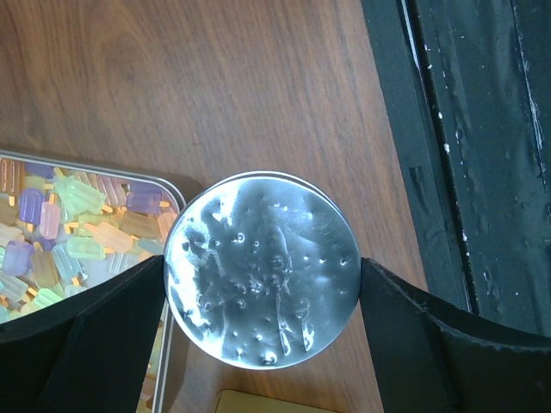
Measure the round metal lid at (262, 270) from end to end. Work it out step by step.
Physical size ≈ 7.6 cm
Opposite edges: (262, 172), (262, 368)
Size in the image = 368 − 172 = 196 px
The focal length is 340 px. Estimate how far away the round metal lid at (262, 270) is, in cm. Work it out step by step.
Depth = focal length × physical size / size in the image = 340 × 7.6 / 196 = 13.2 cm
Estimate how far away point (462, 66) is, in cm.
23.0
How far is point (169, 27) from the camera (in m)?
0.234
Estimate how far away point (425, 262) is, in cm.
26.5
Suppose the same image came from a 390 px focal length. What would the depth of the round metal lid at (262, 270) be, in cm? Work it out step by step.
Depth = focal length × physical size / size in the image = 390 × 7.6 / 196 = 15.1 cm
